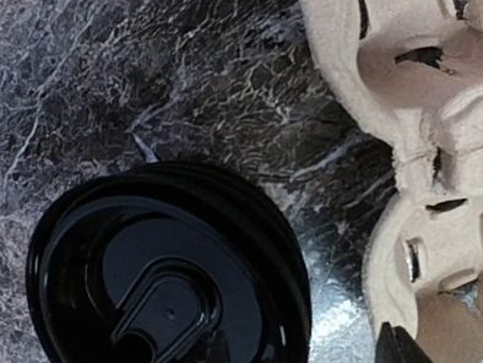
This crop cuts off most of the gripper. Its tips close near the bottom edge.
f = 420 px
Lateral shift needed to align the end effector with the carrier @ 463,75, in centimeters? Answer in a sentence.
The left-right offset of the carrier @ 463,75 with respect to the end effector is 5.7 cm right.
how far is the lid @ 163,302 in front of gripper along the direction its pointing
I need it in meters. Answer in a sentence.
Along the tool axis, the lid @ 163,302 sits beyond the tool tip by 0.021 m.
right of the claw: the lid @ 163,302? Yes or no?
no
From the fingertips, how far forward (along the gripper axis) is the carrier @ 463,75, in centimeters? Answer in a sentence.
The approach-axis offset between the TCP and the carrier @ 463,75 is 7.3 cm.
